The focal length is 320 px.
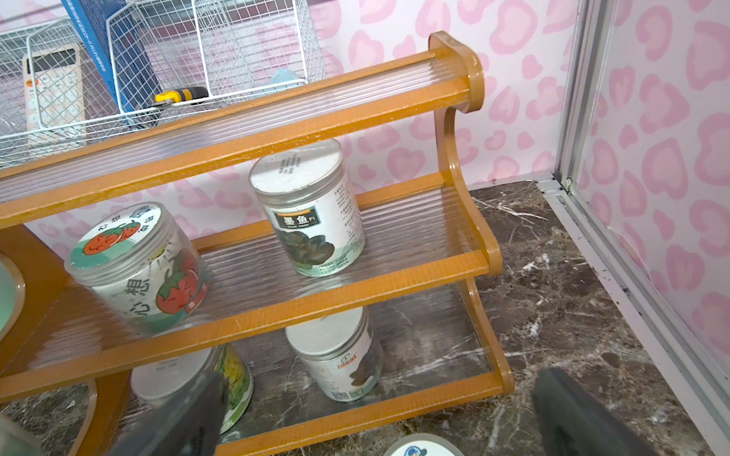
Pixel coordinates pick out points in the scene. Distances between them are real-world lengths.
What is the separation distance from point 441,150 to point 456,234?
0.296ft

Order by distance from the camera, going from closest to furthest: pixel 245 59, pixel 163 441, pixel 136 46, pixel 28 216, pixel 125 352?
1. pixel 163 441
2. pixel 28 216
3. pixel 125 352
4. pixel 136 46
5. pixel 245 59

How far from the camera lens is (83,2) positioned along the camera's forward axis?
1.078 feet

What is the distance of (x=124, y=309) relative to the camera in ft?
0.972

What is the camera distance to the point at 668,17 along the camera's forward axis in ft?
1.140

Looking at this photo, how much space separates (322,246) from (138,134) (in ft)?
0.663

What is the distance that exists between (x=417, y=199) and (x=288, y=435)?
0.915 ft

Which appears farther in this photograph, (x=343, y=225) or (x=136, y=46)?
(x=136, y=46)

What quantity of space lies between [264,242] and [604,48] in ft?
1.794

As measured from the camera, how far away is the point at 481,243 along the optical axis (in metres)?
0.290

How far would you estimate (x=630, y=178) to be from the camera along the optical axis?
462 mm

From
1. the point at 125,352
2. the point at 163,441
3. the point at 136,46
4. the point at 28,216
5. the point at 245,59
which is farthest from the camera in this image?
the point at 245,59

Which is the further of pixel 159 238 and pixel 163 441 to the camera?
pixel 159 238

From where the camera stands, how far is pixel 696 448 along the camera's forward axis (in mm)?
295

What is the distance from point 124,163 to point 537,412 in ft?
1.068

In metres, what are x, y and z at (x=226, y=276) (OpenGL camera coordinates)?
(-0.148, -0.047, -0.356)

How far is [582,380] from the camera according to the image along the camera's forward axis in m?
0.352

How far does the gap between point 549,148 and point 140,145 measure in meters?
0.634

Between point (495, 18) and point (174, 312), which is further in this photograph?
point (495, 18)

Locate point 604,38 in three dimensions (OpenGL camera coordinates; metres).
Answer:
(0.351, 0.259, -0.443)

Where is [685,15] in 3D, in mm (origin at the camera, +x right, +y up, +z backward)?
(354, 220, -329)

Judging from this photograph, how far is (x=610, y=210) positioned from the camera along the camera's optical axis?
1.705 feet

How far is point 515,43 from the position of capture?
482 millimetres
